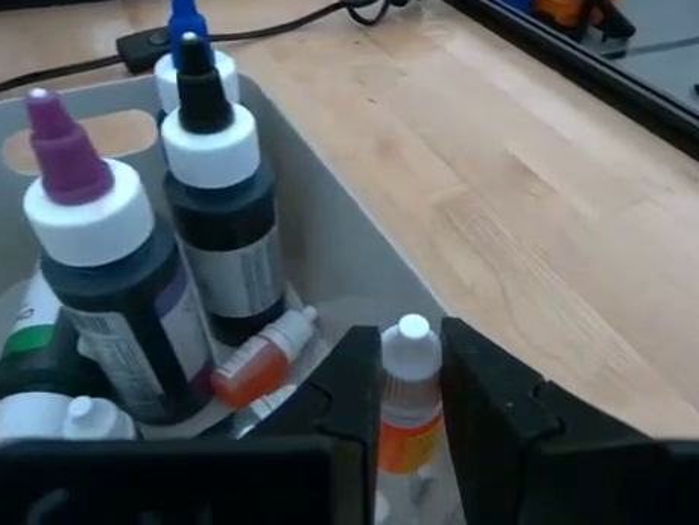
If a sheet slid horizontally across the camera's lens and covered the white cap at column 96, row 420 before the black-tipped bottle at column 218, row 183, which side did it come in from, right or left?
Left
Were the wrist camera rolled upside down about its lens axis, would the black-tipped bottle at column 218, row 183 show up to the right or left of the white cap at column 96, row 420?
Left
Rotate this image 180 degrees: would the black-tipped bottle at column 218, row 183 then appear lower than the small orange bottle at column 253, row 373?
Yes
